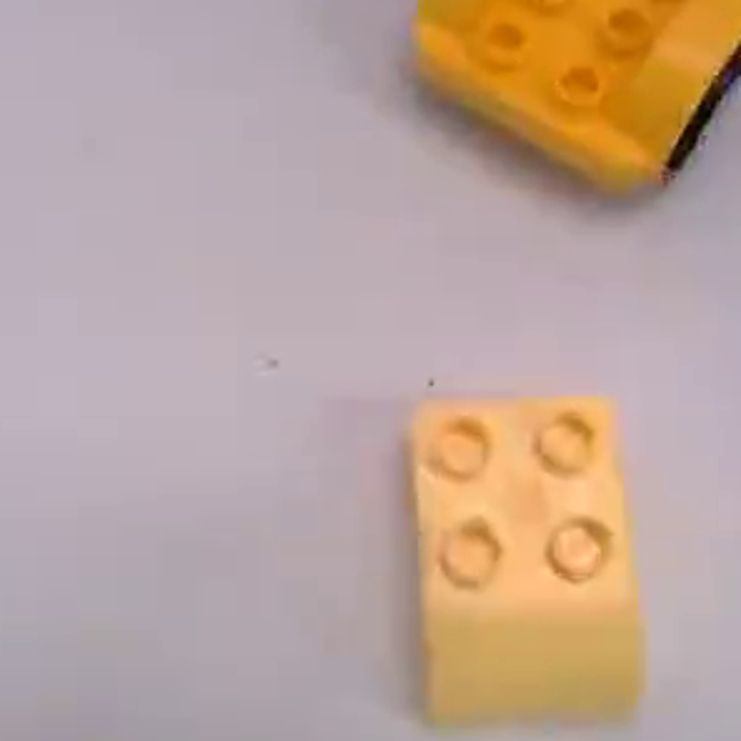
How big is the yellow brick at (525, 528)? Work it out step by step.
Actual size ≈ 4.8 cm
Endpoints: (518, 401), (537, 716)
Size in the image = √((537 − 518)² + (716 − 401)²) = 316 px
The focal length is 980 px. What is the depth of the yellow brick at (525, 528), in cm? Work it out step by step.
Distance from the camera = focal length × actual size / size in the image = 980 × 4.8 / 316 = 14.9 cm
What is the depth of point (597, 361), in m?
0.18
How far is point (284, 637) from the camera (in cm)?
16.0
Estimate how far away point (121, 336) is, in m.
0.18
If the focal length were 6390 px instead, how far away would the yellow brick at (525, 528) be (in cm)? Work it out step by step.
Distance from the camera = focal length × actual size / size in the image = 6390 × 4.8 / 316 = 97.1 cm
